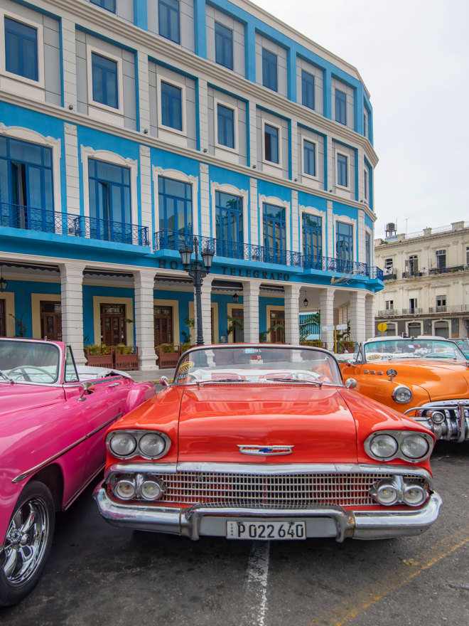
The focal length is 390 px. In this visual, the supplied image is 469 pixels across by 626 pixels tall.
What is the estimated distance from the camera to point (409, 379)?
493 cm

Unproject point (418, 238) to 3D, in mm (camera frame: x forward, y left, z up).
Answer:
(51750, -24441, 9880)

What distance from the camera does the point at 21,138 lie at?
44.7 ft

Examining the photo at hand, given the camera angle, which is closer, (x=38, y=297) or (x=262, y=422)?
(x=262, y=422)

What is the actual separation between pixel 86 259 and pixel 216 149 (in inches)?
342

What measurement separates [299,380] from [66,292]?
43.0ft

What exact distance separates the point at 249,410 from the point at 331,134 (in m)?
25.0

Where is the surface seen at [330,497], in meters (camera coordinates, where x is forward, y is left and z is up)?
(2.38, -0.59, -1.13)

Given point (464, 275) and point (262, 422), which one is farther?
point (464, 275)

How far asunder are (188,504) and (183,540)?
2.21ft

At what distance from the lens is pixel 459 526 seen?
3.06 metres

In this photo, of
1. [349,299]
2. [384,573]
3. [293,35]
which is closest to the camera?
[384,573]

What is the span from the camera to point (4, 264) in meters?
14.5

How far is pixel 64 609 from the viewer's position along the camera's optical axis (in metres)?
2.13

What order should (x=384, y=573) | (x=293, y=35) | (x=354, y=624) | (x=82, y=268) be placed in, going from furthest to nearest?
(x=293, y=35) > (x=82, y=268) > (x=384, y=573) > (x=354, y=624)

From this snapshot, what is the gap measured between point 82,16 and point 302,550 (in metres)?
18.7

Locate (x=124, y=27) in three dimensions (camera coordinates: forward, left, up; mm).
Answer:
(15633, 4413, 11467)

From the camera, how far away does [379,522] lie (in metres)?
2.28

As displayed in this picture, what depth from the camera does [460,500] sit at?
11.6ft

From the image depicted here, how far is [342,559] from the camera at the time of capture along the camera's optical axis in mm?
2607

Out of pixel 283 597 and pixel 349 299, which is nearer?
pixel 283 597

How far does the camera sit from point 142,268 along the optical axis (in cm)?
1641

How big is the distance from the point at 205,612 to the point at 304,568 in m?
0.72
